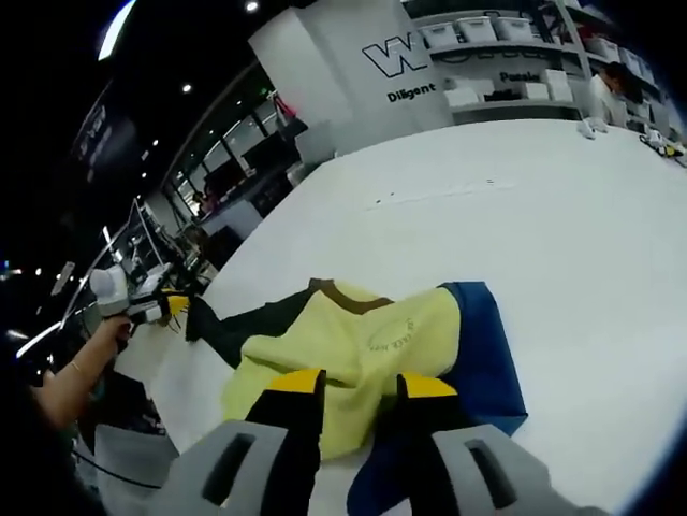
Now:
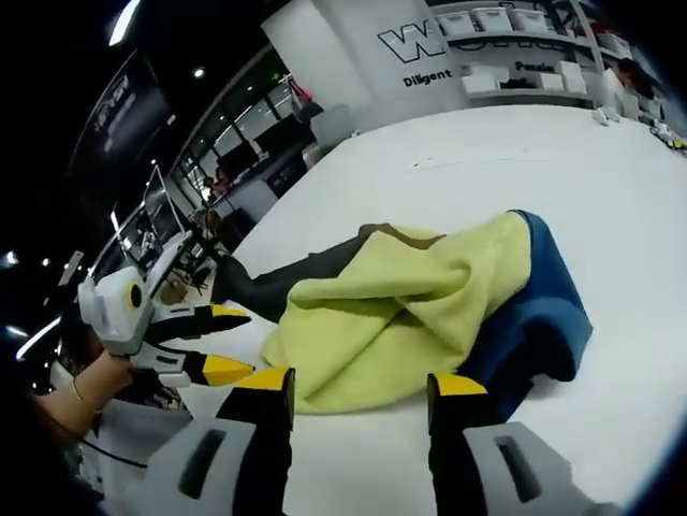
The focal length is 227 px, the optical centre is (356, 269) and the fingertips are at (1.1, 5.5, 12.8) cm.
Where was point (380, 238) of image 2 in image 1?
[320, 299]
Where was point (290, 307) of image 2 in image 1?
[243, 361]
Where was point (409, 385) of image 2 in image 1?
[334, 449]
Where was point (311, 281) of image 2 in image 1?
[261, 337]
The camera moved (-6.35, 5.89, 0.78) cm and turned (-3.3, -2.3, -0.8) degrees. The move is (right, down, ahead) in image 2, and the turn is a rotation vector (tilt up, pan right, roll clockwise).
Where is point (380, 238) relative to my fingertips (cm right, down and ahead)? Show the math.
Match in image 1: (320, 299)
Lens distortion: small
With the camera's turn undone = (320, 299) rotated by (3.3, 2.3, 0.8) degrees = (329, 285)
Disparity in x = 329 - 380 = -51 px
Pixels from centre = 329 - 356 = -27 px
Depth = (focal length · move right - pixels from centre · move ahead) / disparity = (227 · (-6.35) - (-27) · 0.78) / (-51) = (-1441.45 - (-21.06)) / (-51) = -1420.39 / (-51) = 27.9 cm
Right of the camera = (x - centre x) · depth / focal length = (380 - 356) · 27.9 / 227 = 2.9 cm
Down from the camera = (y - centre y) · depth / focal length = (238 - 269) · 27.9 / 227 = -3.8 cm
Offset = (right, down, depth) - fingertips = (2.9, -3.8, 27.9) - (1.1, 5.5, 12.8) = (1.8, -9.3, 15.1) cm
If I closed now, would that point be between the fingertips? no
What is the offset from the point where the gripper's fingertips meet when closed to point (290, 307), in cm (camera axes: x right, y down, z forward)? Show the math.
Match in image 1: (243, 361)
Lens distortion: too large to triangulate
Depth by eye ≈ 26.1 cm
Right of the camera ≈ -8.0 cm
Down from the camera ≈ 4.6 cm
Offset = (right, down, depth) - fingertips = (-8.0, 4.6, 26.1) - (1.1, 5.5, 12.8) = (-9.1, -0.9, 13.3) cm
If I closed now, would that point be between the fingertips? no
